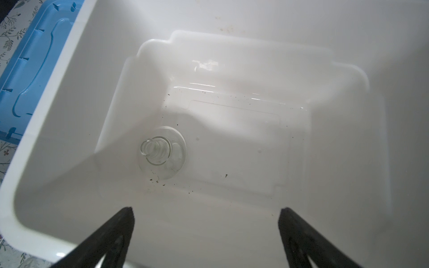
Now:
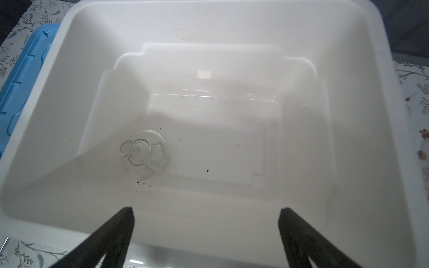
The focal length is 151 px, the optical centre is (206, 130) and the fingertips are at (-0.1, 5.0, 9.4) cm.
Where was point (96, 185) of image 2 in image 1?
[112, 184]
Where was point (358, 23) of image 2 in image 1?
out of view
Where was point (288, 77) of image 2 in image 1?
[328, 84]
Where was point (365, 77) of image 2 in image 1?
out of view
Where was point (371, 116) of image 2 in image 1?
out of view
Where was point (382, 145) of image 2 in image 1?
out of view
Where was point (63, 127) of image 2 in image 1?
[82, 120]
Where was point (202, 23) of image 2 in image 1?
[248, 13]
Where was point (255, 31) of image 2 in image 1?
[307, 29]
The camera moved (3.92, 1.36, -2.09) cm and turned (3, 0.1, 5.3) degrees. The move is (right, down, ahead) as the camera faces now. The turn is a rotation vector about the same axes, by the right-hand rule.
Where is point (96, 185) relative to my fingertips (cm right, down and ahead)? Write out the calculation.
Same point in image 1: (112, 184)
Lens distortion: small
Corrected for the turn = (112, 184) rotated by (-3, -0.1, -5.3) degrees = (115, 202)
Parallax in x = 115 − 96 = 19 px
Pixels from centre = 115 − 206 = -91 px
Depth = (focal length × move right − pixels from centre × move ahead) ÷ parallax = (151 × 3.92 − (-91) × (-2.09)) ÷ 19 = (591.92 − 190.19) ÷ 19 = 401.73 ÷ 19 = 21.1 cm
Right of the camera ≈ -15.4 cm
Down from the camera ≈ 7.3 cm
From the fingertips = (right, down, depth) − fingertips = (-15.4, 7.3, 21.1) − (-0.1, 5.0, 9.4) = (-15.3, 2.3, 11.7) cm
Is that point where the fingertips would close? no
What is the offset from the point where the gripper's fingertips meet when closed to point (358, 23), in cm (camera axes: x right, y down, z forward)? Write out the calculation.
Same point in image 1: out of view, so can't triangulate
Estimated depth ≈ 14.6 cm
Right of the camera ≈ 14.8 cm
Down from the camera ≈ -9.8 cm
From the fingertips = (right, down, depth) − fingertips = (14.8, -9.8, 14.6) − (-0.1, 5.0, 9.4) = (14.9, -14.8, 5.2) cm
Is that point where the fingertips would close? no
